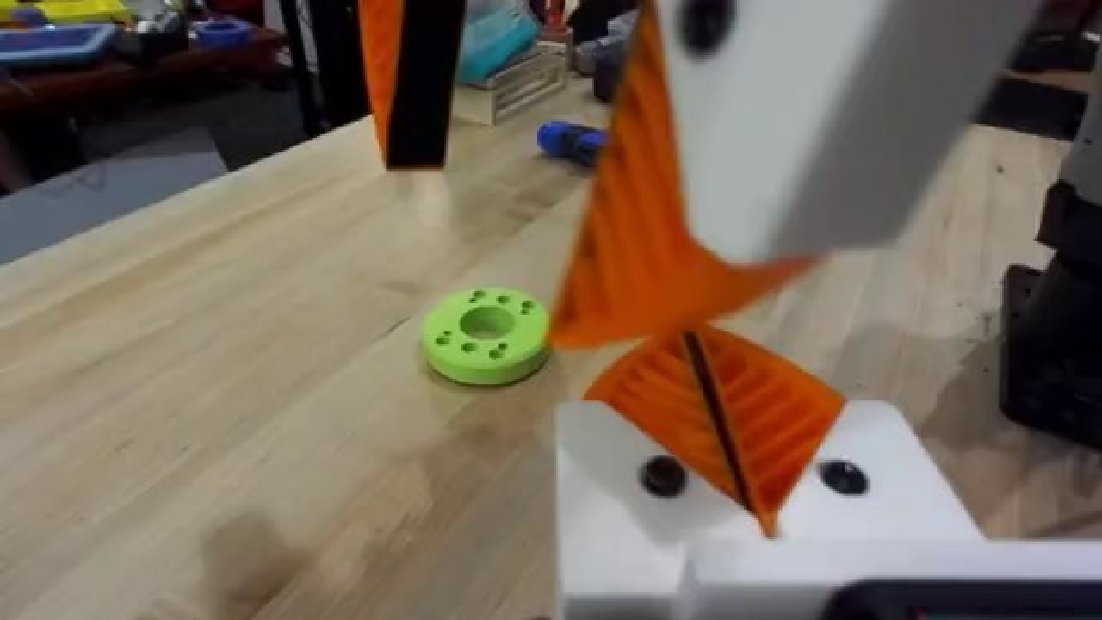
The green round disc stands 2.2cm high.
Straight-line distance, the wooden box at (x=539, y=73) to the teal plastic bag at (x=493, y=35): 10.5cm.
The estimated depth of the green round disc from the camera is 44.3cm.
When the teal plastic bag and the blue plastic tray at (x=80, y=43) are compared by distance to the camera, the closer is the teal plastic bag.
